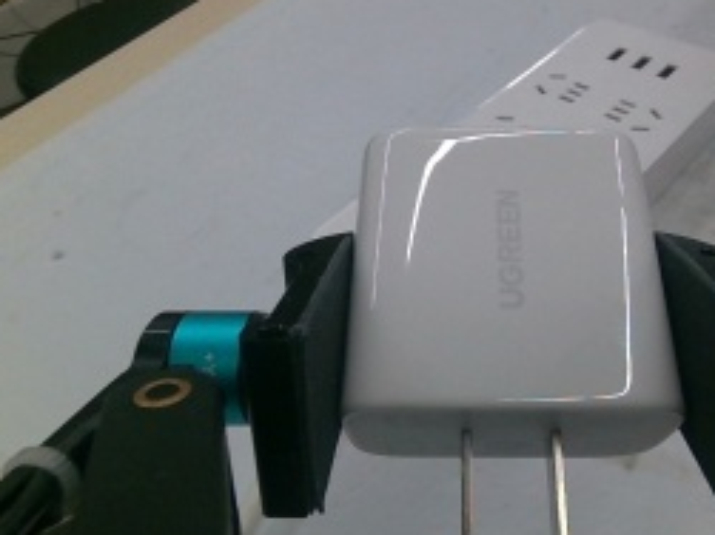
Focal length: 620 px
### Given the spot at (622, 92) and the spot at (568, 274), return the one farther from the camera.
spot at (622, 92)

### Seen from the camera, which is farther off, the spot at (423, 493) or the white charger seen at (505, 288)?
spot at (423, 493)

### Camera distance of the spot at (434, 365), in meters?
0.085

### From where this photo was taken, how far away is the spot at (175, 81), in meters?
0.416

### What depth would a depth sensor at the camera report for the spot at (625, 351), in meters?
0.083

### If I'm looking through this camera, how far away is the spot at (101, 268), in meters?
0.309

